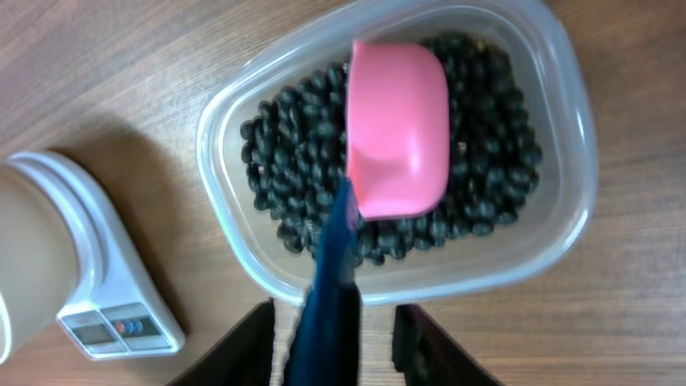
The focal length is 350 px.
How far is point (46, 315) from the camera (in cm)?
26.9
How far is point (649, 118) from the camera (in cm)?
16.2
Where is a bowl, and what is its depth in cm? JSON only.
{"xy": [477, 264], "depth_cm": 14.3}
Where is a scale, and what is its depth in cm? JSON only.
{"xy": [115, 317], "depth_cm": 33.3}
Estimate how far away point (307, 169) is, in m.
0.16
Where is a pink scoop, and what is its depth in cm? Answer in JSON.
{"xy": [399, 113], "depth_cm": 12.3}
